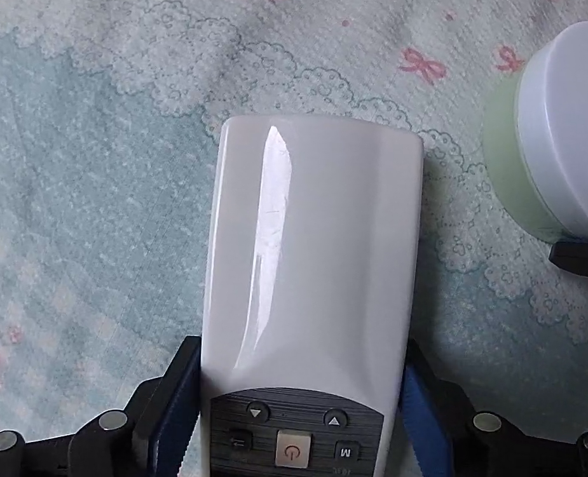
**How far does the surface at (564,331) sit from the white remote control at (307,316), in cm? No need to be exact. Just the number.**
10

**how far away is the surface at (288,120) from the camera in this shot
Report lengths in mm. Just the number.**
102

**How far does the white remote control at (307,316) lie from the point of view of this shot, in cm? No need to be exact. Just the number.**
10

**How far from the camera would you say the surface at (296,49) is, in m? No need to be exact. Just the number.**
0.12

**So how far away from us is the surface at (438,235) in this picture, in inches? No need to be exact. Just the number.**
5

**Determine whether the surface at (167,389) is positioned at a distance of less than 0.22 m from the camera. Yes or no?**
Yes

